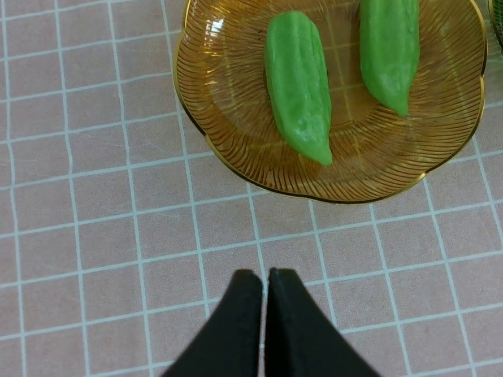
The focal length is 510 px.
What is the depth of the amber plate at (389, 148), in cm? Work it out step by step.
True span ≈ 24.3 cm
Opposite edges: (176, 86), (484, 86)
Span in the image = 484 - 176 = 308 px
Depth = focal length · true span / span in the image = 510 · 24.3 / 308 = 40.2 cm
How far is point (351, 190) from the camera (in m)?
0.397
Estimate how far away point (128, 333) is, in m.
0.394
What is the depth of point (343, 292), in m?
0.399
